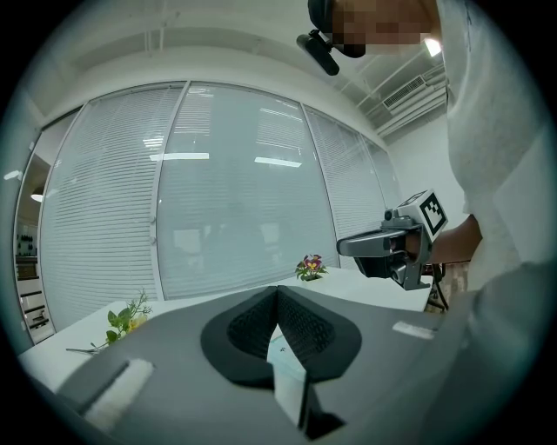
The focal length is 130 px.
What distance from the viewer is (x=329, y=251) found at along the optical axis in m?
0.874

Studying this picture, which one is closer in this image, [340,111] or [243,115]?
[243,115]

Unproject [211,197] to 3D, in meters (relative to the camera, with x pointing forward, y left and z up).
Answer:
(0.622, 0.352, 0.115)

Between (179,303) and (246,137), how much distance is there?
0.987 m

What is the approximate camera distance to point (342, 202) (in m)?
1.033

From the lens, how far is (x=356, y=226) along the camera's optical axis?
1.060m

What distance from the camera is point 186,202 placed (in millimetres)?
567

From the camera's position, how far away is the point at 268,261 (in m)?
0.688

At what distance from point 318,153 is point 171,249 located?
1.206 meters

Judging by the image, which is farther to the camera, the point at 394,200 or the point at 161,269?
the point at 394,200

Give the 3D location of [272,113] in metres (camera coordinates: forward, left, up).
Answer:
(0.914, 0.059, 0.892)

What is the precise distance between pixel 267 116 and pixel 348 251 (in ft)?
3.769

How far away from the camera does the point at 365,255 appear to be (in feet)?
0.515

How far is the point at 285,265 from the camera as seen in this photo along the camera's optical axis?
72.3cm

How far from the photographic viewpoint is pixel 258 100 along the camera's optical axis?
0.886 meters

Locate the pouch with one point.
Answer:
(281,348)

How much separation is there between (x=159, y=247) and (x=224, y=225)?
33.1 cm

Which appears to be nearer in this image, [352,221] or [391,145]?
[352,221]
